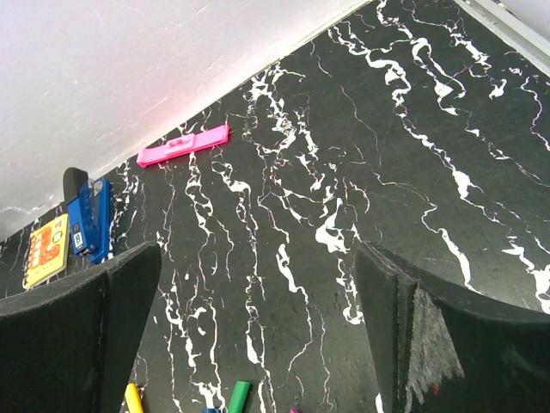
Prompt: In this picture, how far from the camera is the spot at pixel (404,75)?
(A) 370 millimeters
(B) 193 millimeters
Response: A

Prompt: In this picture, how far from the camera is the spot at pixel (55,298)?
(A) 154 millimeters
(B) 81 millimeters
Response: B

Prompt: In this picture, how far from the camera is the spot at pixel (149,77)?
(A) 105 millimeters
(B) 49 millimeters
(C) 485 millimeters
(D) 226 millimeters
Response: C

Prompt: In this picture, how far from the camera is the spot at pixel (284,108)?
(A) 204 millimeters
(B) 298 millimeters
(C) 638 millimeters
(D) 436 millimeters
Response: D

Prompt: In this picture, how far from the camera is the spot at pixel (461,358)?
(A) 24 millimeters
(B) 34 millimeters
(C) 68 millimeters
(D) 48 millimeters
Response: C

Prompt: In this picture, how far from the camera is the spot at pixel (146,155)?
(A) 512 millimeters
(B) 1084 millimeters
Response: A

